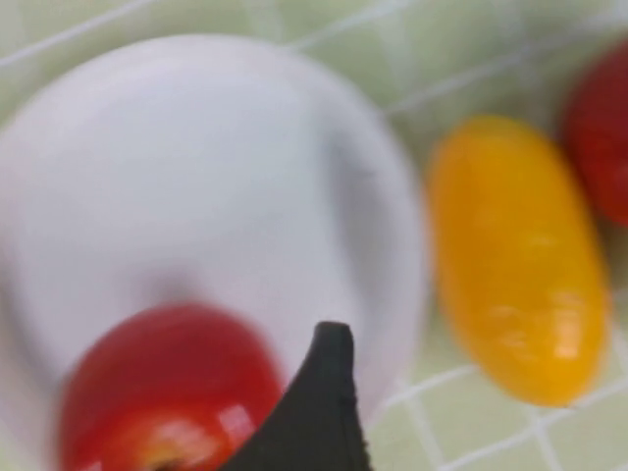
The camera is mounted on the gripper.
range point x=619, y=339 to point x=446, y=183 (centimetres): 12.1
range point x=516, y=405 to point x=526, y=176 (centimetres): 11.4
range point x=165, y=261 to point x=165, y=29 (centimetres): 9.8
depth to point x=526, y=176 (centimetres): 21.3
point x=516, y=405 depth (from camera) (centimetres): 27.0
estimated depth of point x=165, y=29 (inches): 9.8
